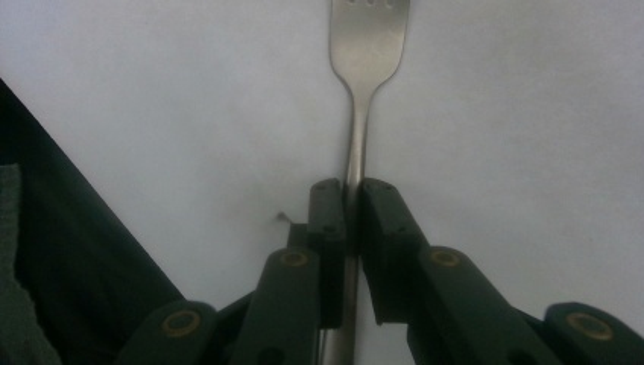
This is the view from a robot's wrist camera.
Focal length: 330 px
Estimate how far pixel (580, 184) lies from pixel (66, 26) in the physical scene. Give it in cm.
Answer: Around 17.8 cm.
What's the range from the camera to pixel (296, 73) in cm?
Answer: It's roughly 10.8 cm from the lens.
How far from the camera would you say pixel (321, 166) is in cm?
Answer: 11.0 cm, roughly.
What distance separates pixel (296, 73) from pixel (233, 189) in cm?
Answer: Close to 4.4 cm.
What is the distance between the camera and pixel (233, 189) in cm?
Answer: Roughly 11.2 cm.
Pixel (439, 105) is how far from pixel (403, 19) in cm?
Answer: The distance is about 2.9 cm.
